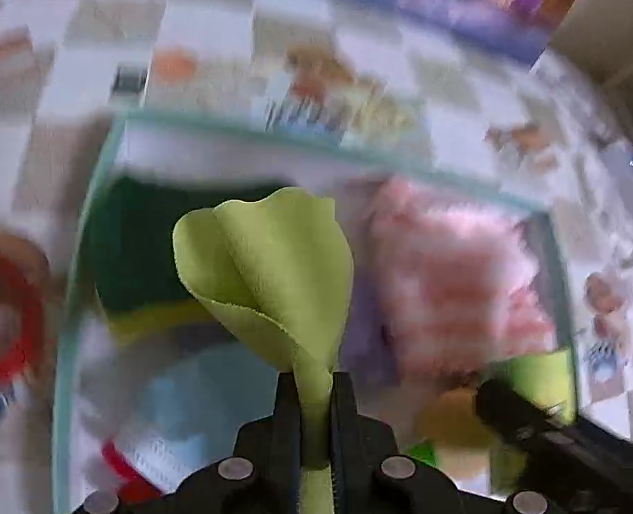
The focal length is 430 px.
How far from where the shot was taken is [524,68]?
1.376 ft

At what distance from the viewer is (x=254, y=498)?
0.231ft

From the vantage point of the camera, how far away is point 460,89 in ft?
1.133

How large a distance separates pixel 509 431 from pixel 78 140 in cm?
25.5

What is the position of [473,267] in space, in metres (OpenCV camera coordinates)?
(0.074, 0.004, 0.193)

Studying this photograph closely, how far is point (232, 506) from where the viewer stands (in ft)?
0.220

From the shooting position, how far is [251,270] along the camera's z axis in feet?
0.430

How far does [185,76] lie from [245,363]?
18.7 cm

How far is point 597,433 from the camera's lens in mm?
147

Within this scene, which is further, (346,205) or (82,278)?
(346,205)

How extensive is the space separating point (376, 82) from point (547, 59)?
1.095ft

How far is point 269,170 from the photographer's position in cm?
23.9

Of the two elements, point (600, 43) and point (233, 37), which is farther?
point (600, 43)

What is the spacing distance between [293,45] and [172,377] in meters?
0.248

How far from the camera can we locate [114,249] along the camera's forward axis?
0.513 feet

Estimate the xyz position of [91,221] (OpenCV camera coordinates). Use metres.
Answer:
(-0.094, -0.016, 0.162)

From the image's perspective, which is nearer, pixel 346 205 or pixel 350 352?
pixel 350 352

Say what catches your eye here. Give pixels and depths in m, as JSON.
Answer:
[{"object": "yellow-green cloth", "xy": [277, 272], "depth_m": 0.133}, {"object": "teal-rimmed tray", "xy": [70, 285], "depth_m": 0.154}]
